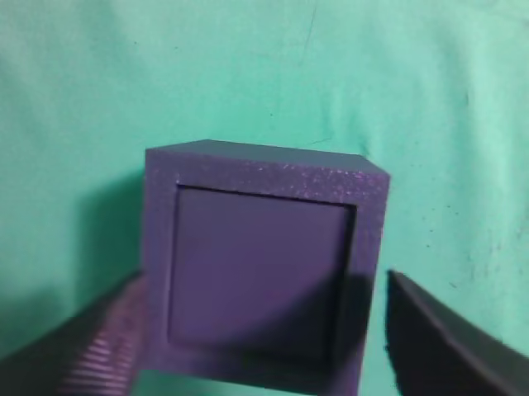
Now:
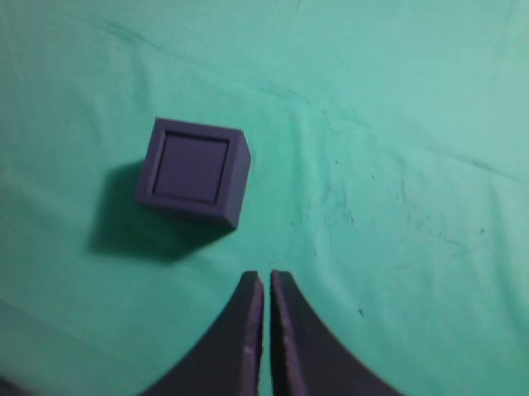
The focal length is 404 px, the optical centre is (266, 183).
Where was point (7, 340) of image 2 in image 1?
out of view
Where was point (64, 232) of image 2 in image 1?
[31, 310]
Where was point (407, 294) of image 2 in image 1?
out of view
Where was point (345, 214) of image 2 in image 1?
out of view
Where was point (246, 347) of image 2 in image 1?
on the gripper
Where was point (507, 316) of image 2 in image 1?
out of view
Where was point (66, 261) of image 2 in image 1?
hidden
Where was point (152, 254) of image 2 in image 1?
hidden
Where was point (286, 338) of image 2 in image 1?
on the gripper
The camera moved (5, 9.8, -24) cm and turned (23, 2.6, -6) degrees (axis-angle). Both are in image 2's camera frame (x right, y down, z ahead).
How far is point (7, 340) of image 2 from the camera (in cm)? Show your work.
In image 1: out of view, so can't triangulate
Estimated depth ≈ 40.8 cm
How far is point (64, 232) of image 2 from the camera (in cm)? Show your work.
In image 1: (31, 310)
Lens distortion: small
Without the rotation = (31, 310) rotated by (-23, -2.6, 6) degrees = (-81, 498)
Shift in y = 498 − 232 = 266 px
Pixels from centre = 498 − 183 = 315 px
Depth = (focal length × move down − pixels from centre × move ahead) / shift = (404 × 9.8 − 315 × (-24)) / 266 = (3959.2 − (-7560)) / 266 = 11519.2 / 266 = 43.3 cm
